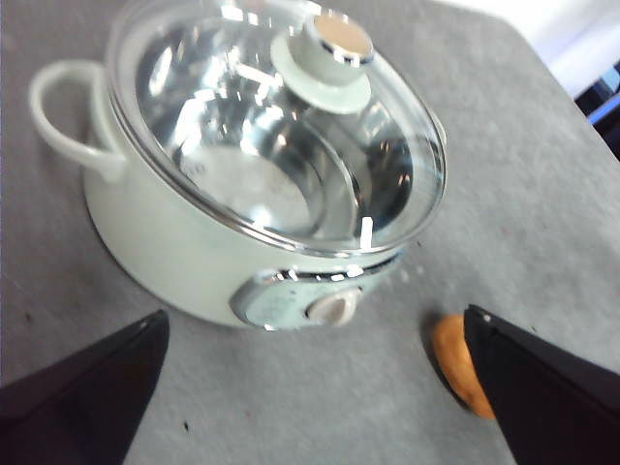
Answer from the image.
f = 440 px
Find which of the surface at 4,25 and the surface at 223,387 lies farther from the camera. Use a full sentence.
Out of the surface at 4,25 and the surface at 223,387, the one further from the camera is the surface at 4,25.
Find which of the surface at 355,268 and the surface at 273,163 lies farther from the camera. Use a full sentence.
Out of the surface at 355,268 and the surface at 273,163, the one further from the camera is the surface at 273,163.
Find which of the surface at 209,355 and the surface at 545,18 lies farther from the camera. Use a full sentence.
Out of the surface at 209,355 and the surface at 545,18, the one further from the camera is the surface at 545,18.
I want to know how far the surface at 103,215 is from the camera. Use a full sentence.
The surface at 103,215 lies at roughly 29.0 centimetres from the camera.
